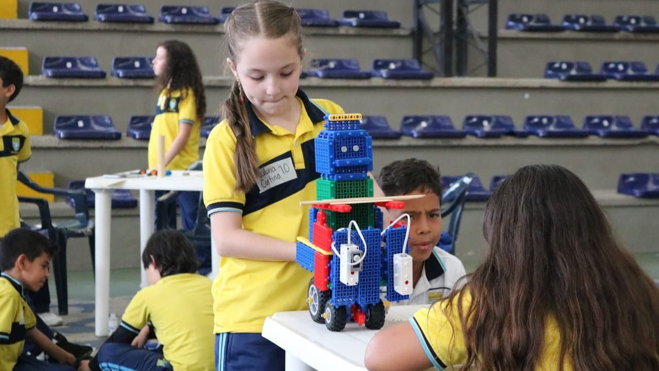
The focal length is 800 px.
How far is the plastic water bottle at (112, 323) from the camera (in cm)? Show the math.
Edges: (111, 313), (111, 334)
Physical size ≈ 10.5 cm
Apparent size = 334 - 313 = 21 px
Depth = focal length · physical size / apparent size = 800 · 10.5 / 21 = 400.0 cm
